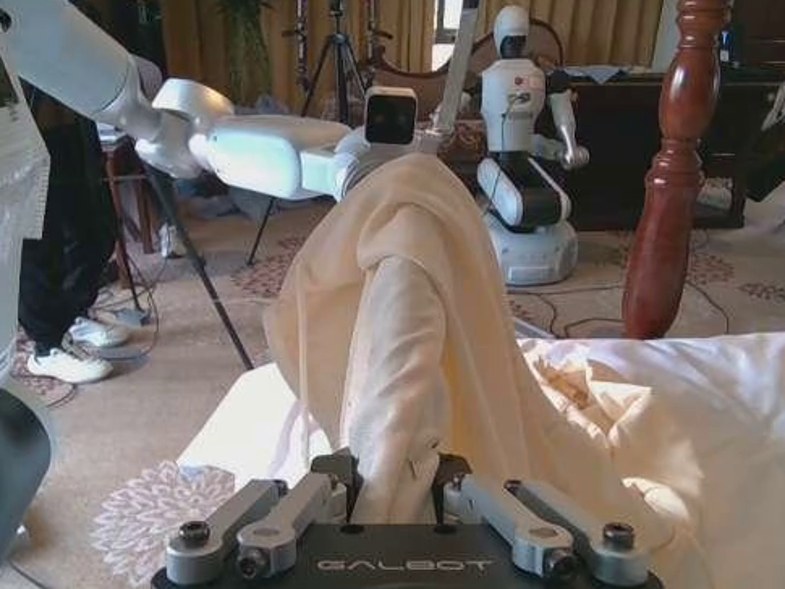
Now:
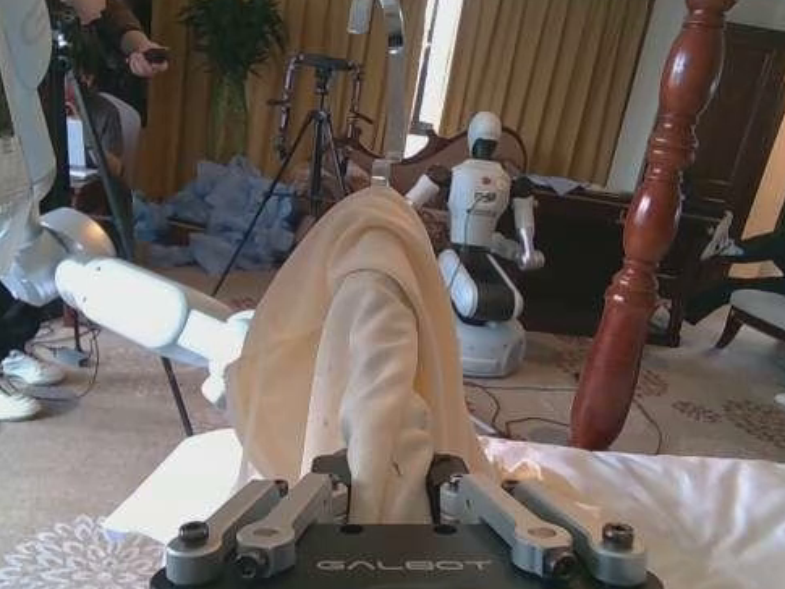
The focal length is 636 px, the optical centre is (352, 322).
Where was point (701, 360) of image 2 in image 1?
[770, 237]
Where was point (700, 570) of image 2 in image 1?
[757, 442]
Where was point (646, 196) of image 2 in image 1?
[680, 68]
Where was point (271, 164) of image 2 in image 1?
[297, 98]
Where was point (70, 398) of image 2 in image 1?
[137, 356]
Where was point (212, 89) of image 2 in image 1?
[227, 30]
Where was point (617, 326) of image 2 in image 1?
[660, 210]
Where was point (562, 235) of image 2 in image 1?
[605, 126]
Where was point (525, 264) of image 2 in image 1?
[569, 163]
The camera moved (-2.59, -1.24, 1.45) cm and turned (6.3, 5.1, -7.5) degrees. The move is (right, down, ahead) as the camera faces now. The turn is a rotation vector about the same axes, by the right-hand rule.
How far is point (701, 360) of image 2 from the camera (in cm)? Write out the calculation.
Same point in image 1: (770, 237)
Lens distortion: small
Without the rotation = (770, 237) rotated by (-6.3, -5.1, 7.5) degrees = (694, 358)
Parallax in x = 694 − 701 = -7 px, too small to triangulate
Depth by eye ≈ 366.9 cm
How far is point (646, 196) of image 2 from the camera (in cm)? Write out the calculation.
Same point in image 1: (680, 68)
Lens distortion: small
Without the rotation = (680, 68) rotated by (-6.3, -5.1, 7.5) degrees = (626, 192)
Parallax in x = 626 − 646 = -20 px
Pixels from centre = 626 − 352 = 274 px
Depth = (focal length × move right − pixels from centre × move ahead) ÷ parallax = (636 × (-2.59) − 274 × 1.45) ÷ (-20) = (-1647.24 − 397.3) ÷ (-20) = -2044.54 ÷ (-20) = 102.2 cm
